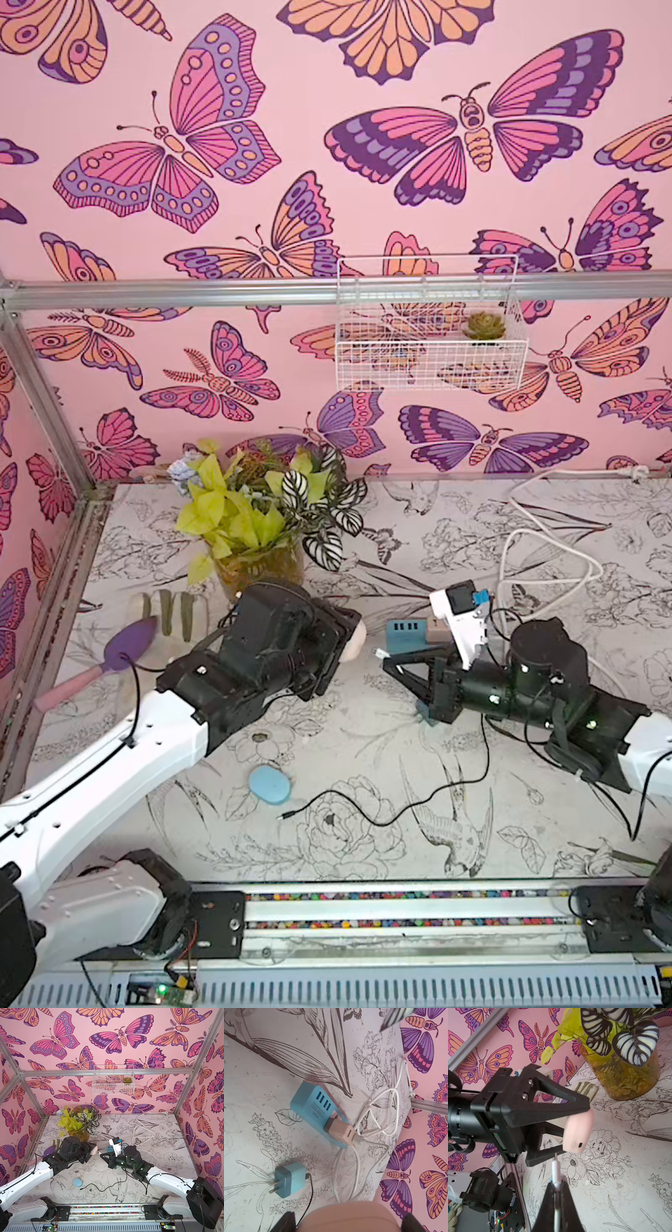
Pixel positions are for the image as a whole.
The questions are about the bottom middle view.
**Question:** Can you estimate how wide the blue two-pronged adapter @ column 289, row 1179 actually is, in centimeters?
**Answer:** 5.1 cm

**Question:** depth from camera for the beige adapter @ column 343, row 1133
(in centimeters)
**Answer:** 27.1 cm

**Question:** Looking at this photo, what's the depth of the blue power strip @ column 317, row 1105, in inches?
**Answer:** 10.4 in

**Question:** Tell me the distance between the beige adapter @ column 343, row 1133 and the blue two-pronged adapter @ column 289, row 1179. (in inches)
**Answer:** 4.2 in

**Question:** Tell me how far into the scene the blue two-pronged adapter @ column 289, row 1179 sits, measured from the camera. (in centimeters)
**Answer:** 26.3 cm

